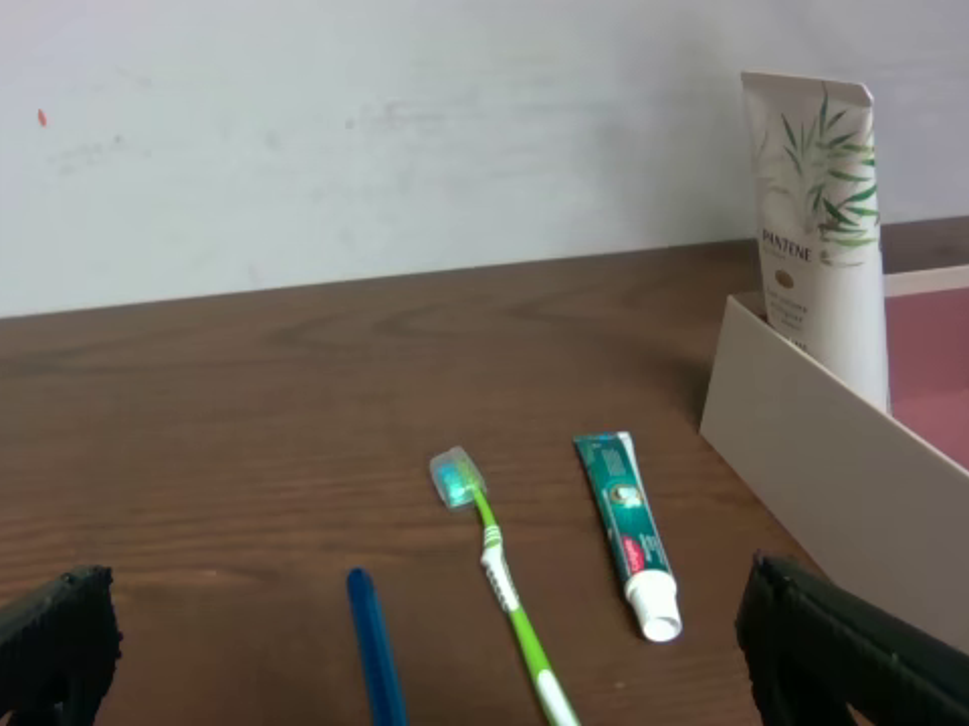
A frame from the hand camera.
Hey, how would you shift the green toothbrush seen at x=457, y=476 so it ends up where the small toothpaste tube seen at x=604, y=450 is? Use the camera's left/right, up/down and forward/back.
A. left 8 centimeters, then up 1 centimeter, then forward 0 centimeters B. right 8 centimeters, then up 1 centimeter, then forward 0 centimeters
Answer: B
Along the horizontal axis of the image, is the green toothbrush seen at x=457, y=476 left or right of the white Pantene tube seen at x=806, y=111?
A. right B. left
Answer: B
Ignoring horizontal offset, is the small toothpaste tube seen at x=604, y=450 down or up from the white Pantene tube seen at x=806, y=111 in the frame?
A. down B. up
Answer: A
